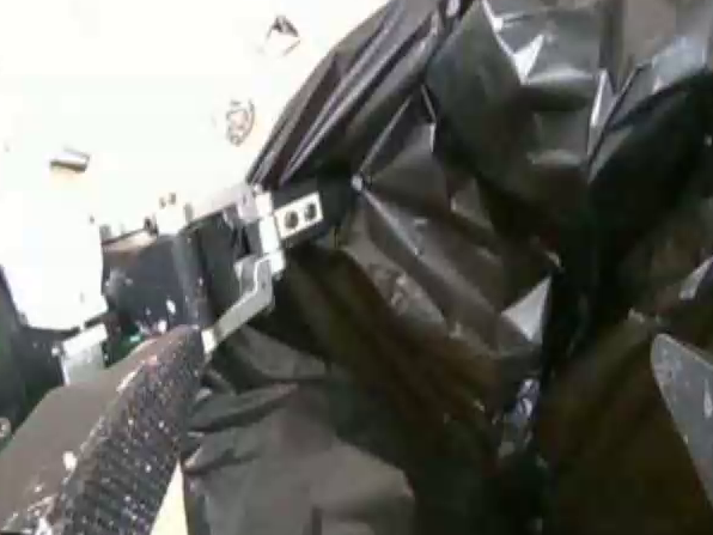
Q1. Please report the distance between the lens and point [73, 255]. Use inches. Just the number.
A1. 7.8

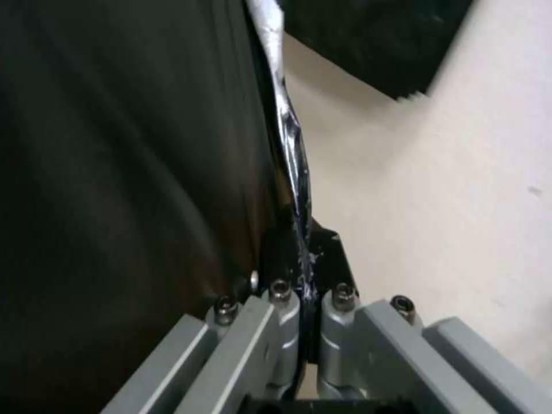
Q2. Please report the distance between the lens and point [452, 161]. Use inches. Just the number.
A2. 14.3

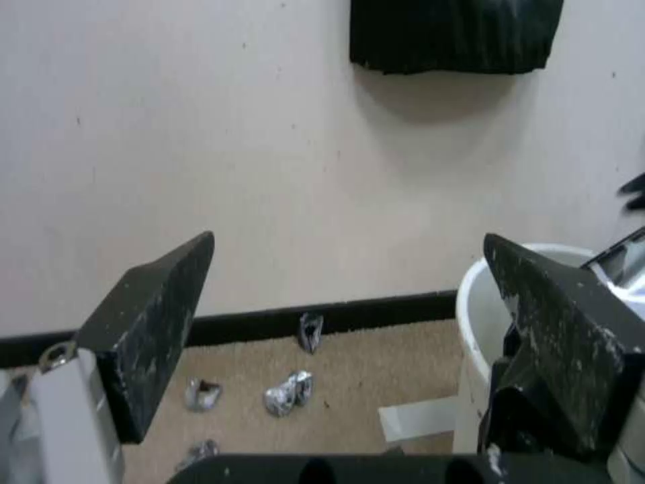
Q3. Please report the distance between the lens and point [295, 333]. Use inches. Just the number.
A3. 27.1

